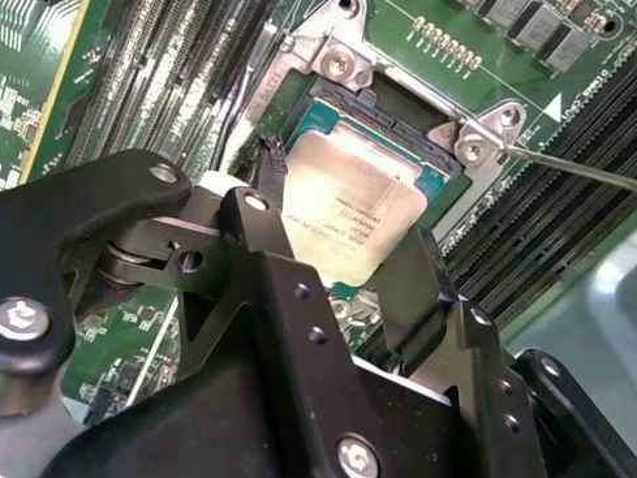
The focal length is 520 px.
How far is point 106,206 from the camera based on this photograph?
90mm

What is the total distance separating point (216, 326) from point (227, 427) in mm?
34

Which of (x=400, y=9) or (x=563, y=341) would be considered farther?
(x=563, y=341)

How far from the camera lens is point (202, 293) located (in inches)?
4.40

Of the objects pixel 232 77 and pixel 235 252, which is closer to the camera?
pixel 235 252

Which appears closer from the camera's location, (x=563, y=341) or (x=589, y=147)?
(x=589, y=147)

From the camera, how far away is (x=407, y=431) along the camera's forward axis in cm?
8.3

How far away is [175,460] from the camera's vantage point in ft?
0.193

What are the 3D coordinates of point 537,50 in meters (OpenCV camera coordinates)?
(0.057, -0.049, 0.136)

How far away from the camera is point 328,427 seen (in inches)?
2.57

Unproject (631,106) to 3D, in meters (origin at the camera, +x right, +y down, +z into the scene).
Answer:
(0.089, -0.038, 0.149)

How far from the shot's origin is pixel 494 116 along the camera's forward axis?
15.0cm

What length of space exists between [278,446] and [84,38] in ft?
0.312

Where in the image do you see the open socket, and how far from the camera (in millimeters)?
(338,64), 137 millimeters

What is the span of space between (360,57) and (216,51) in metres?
0.038

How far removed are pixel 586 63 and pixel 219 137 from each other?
0.343 ft

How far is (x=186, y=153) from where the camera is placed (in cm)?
15.3

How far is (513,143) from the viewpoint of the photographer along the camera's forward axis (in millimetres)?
154
